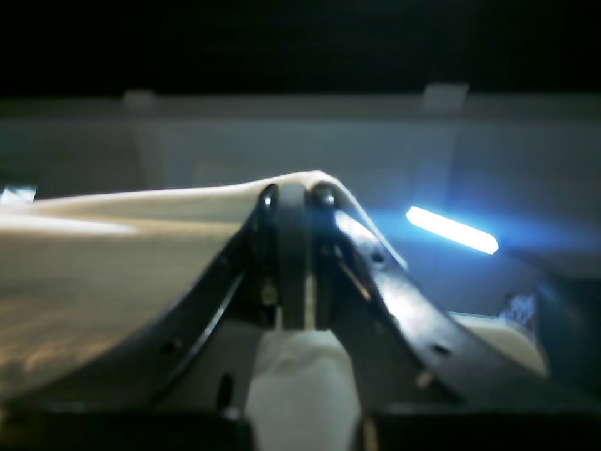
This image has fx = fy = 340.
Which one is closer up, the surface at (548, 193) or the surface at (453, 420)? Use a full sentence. Of the surface at (548, 193) and the surface at (453, 420), the camera is closer to the surface at (453, 420).
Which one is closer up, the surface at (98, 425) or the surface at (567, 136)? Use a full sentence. Of the surface at (98, 425) and the surface at (567, 136), the camera is closer to the surface at (98, 425).
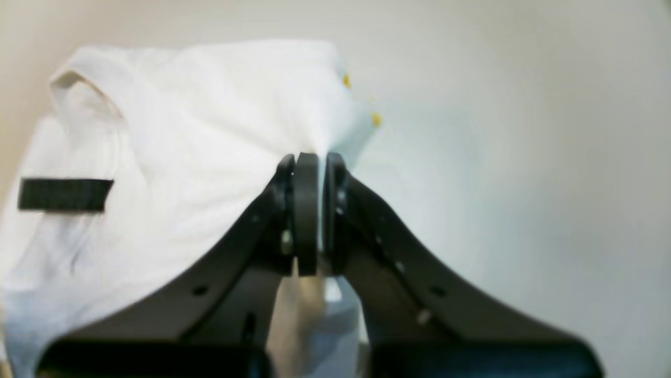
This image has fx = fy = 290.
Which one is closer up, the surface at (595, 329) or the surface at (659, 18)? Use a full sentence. Of the surface at (595, 329) and the surface at (659, 18), the camera is closer to the surface at (595, 329).
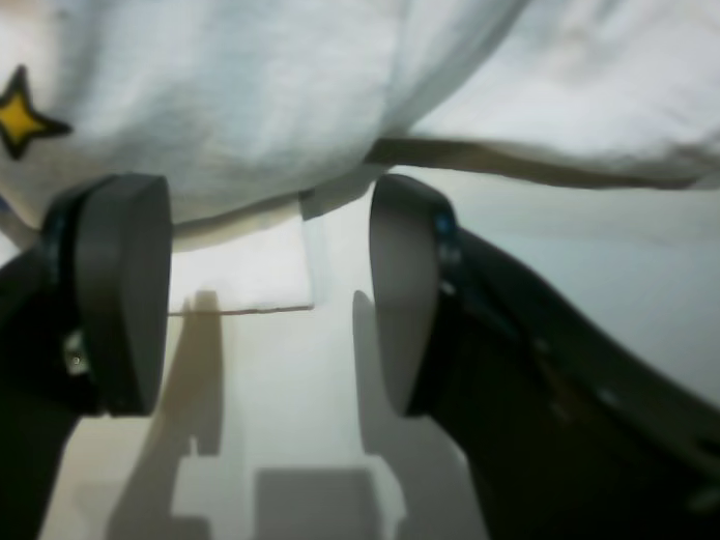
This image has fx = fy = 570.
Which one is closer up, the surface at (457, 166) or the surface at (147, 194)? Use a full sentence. Of the surface at (457, 166) and the surface at (147, 194), the camera is closer to the surface at (147, 194).
